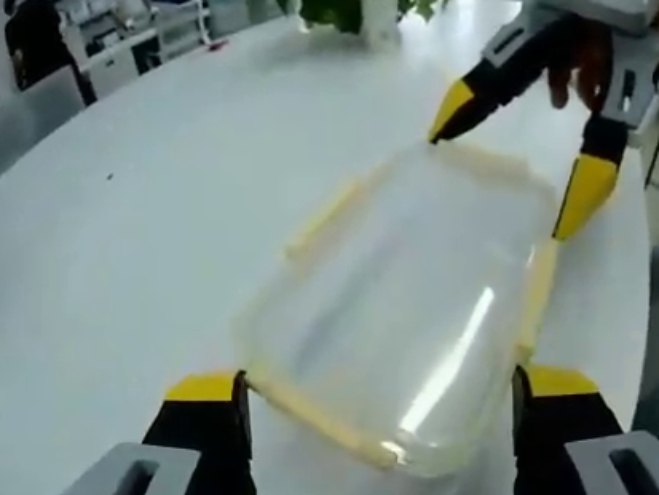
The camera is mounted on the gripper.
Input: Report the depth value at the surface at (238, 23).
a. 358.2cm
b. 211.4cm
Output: b.
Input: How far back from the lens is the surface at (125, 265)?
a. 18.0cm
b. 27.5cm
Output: b.
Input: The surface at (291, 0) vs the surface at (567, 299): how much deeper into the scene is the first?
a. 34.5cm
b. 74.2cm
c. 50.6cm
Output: a.
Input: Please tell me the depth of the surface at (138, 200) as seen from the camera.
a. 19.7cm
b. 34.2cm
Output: b.
